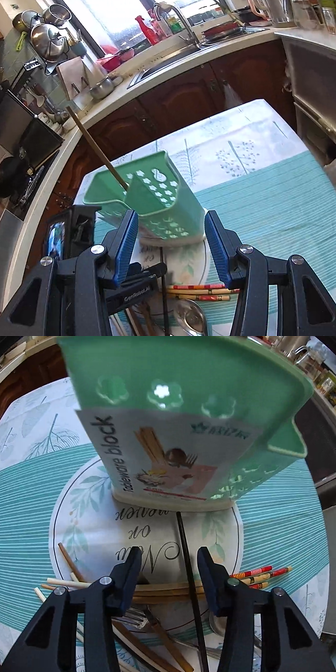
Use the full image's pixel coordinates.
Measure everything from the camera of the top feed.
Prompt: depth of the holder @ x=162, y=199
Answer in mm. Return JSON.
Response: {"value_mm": 275}

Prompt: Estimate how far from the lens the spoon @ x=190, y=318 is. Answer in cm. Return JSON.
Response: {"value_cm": 17}

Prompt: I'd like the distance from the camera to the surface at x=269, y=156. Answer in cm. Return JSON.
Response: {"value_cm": 29}

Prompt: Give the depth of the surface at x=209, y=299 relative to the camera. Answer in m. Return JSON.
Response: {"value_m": 0.18}

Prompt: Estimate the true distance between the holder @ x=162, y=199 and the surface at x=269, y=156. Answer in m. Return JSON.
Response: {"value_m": 0.21}

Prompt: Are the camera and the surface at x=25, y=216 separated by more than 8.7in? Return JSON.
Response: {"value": true}

